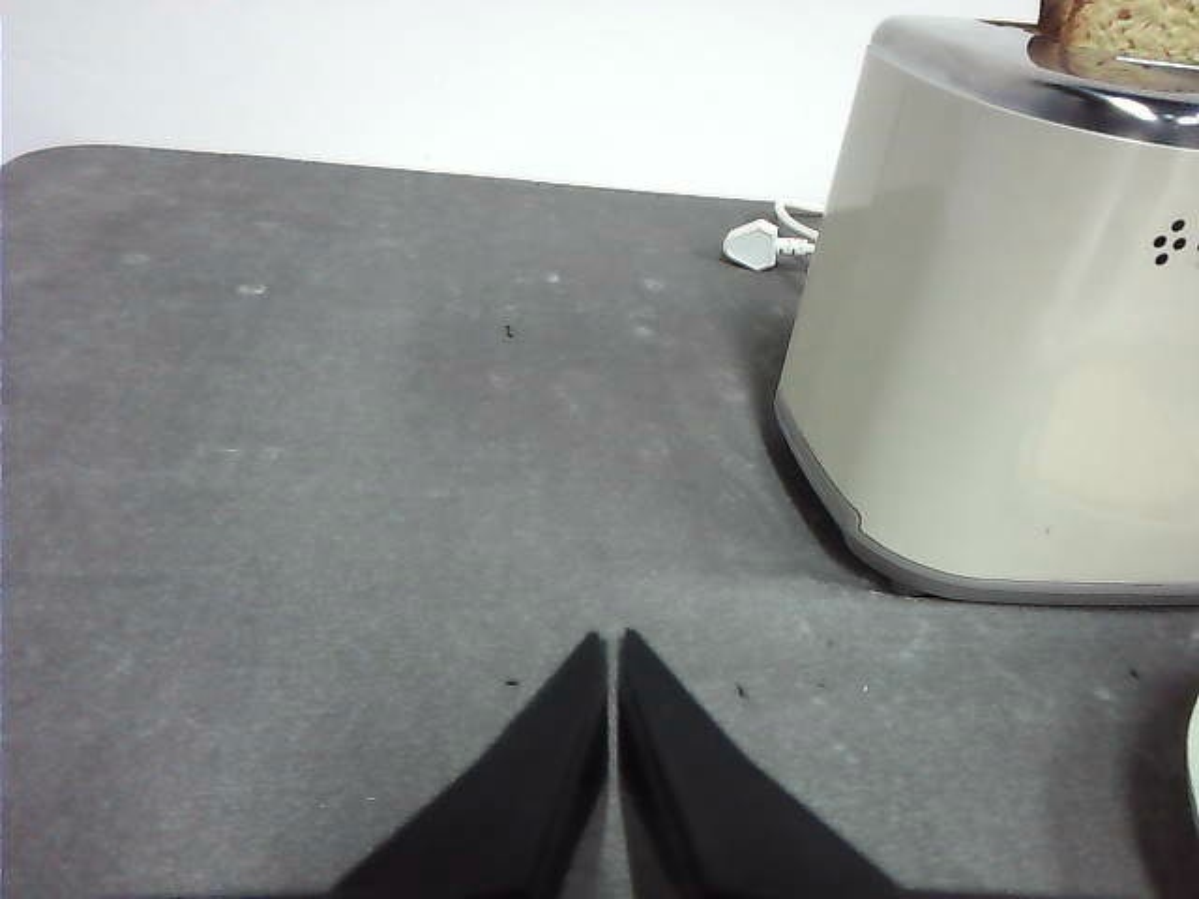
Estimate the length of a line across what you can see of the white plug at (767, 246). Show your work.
True span ≈ 3.3 cm
Opposite edges: (759, 220), (774, 265)
Span in the image = √((774 − 759)² + (265 − 220)²) = 47 px
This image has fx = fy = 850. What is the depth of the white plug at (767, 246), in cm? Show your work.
Depth = focal length × true span / span in the image = 850 × 3.3 / 47 = 59.7 cm
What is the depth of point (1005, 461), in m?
0.276
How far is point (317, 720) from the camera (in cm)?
25.0
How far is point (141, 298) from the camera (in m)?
0.456
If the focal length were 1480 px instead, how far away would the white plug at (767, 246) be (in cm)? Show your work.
Depth = focal length × true span / span in the image = 1480 × 3.3 / 47 = 103.9 cm
